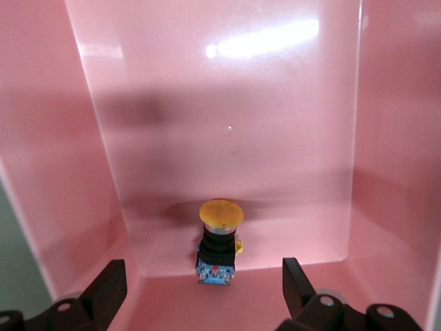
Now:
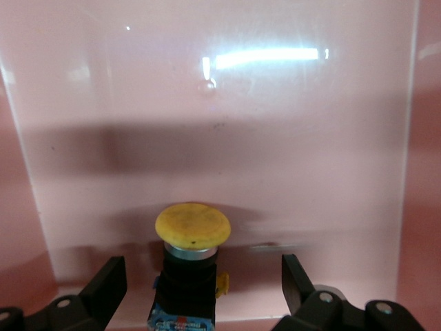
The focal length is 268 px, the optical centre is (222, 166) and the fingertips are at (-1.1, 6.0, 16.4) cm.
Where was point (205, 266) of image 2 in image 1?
[229, 238]
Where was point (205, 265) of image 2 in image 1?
[229, 237]
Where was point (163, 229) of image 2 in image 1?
[205, 218]
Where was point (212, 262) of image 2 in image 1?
[233, 235]
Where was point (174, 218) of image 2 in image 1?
[210, 211]
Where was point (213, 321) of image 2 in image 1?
[234, 268]
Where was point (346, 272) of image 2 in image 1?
[316, 234]
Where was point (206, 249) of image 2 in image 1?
[230, 228]
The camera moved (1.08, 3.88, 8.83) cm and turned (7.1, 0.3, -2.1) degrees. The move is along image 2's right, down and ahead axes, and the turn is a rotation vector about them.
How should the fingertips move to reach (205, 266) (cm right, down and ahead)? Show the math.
Same point in image 1: (229, 238)
Lens distortion: small
Corrected for the turn = (229, 238) rotated by (-7.1, -0.3, 2.1) degrees = (224, 275)
Disparity in x = 224 - 205 = 19 px
Pixels from centre = 224 - 222 = 2 px
Depth = (focal length * move right - pixels from centre * move ahead) / disparity = (268 * 1.08 - 2 * 8.83) / 19 = (289.44 - 17.66) / 19 = 271.78 / 19 = 14.3 cm
Right of the camera = (x - centre x) * depth / focal length = (205 - 222) * 14.3 / 268 = -0.9 cm
Down from the camera = (y - centre y) * depth / focal length = (266 - 166) * 14.3 / 268 = 5.3 cm
Offset = (right, down, depth) - fingertips = (-0.9, 5.3, 14.3) - (-1.1, 6.0, 16.4) = (0.2, -0.7, -2.1) cm
Between the fingers? yes
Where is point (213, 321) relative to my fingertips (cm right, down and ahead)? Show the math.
Same point in image 1: (234, 268)
Lens distortion: small
Corrected for the turn = (234, 268) rotated by (-7.1, -0.3, 2.1) degrees = (229, 308)
Disparity in x = 229 - 213 = 16 px
Pixels from centre = 229 - 222 = 7 px
Depth = (focal length * move right - pixels from centre * move ahead) / disparity = (268 * 1.08 - 7 * 8.83) / 16 = (289.44 - 61.81) / 16 = 227.63 / 16 = 14.2 cm
Right of the camera = (x - centre x) * depth / focal length = (213 - 222) * 14.2 / 268 = -0.5 cm
Down from the camera = (y - centre y) * depth / focal length = (321 - 166) * 14.2 / 268 = 8.2 cm
Offset = (right, down, depth) - fingertips = (-0.5, 8.2, 14.2) - (-1.1, 6.0, 16.4) = (0.6, 2.2, -2.2) cm
Between the fingers? no
